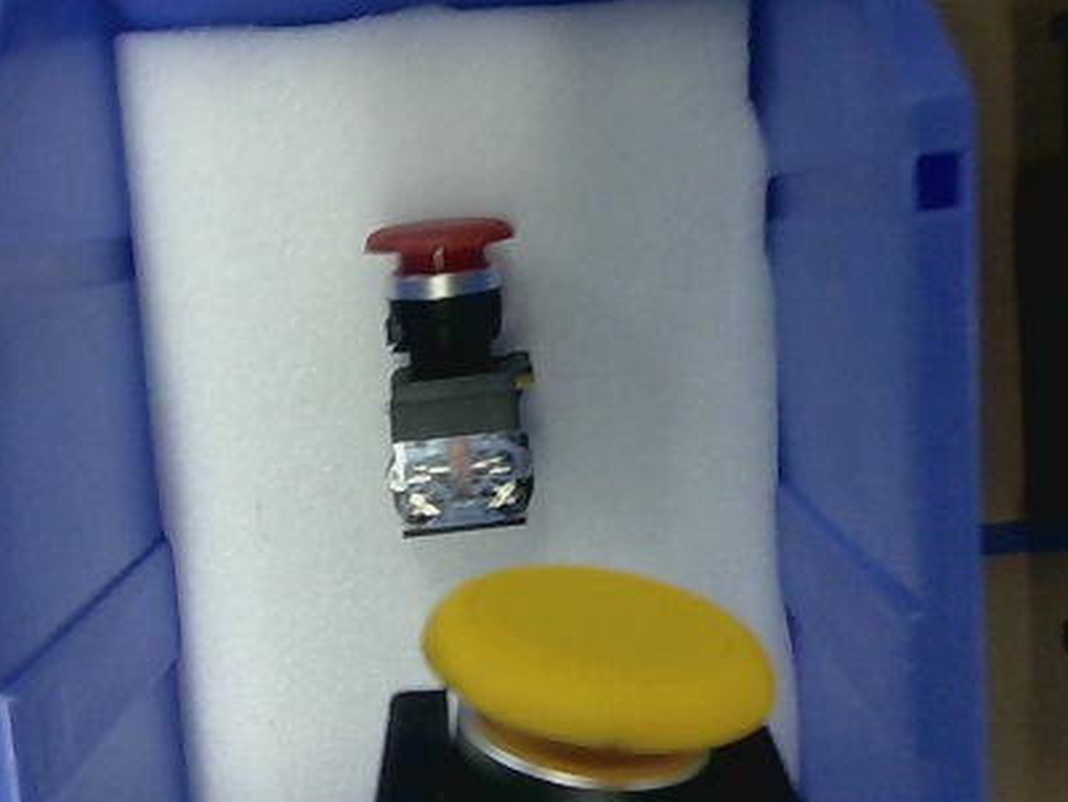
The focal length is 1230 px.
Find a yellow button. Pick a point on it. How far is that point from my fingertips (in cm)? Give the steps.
Where the fingertips would meet: pixel (588, 765), depth ≈ 16.0 cm
Yellow button: pixel (583, 657), depth ≈ 14.6 cm
Forward = object depth − fingertip depth = 14.6 − 16.0 = -1.4 cm
Right of the fingertips ≈ -0.2 cm
Down from the fingertips ≈ -1.8 cm
Straight-line distance = √(forward² + right² + down²) = √((-1.4)² + (-0.2)² + (-1.8)²) = 2.3 cm
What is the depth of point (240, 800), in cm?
34.3
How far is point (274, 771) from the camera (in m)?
0.34
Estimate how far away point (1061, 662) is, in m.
0.37
